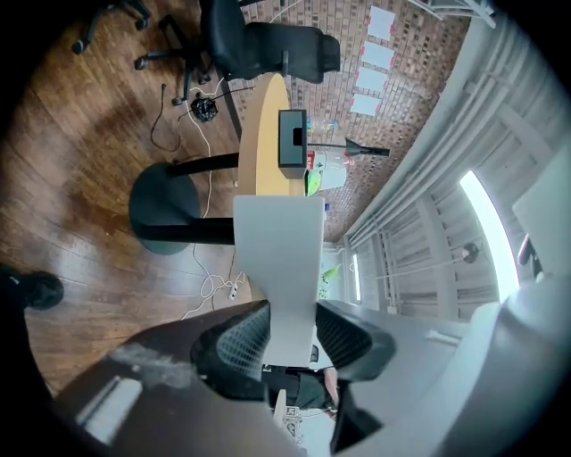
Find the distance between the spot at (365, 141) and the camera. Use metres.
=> roughly 1.405 m
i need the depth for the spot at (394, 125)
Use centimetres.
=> roughly 110.3 cm
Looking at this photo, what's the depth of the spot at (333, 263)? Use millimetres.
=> roughly 3860 mm
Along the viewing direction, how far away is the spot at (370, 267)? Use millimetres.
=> roughly 3008 mm
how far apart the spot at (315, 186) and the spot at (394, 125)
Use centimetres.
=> roughly 156.4 cm
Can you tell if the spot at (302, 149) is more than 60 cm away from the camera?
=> no
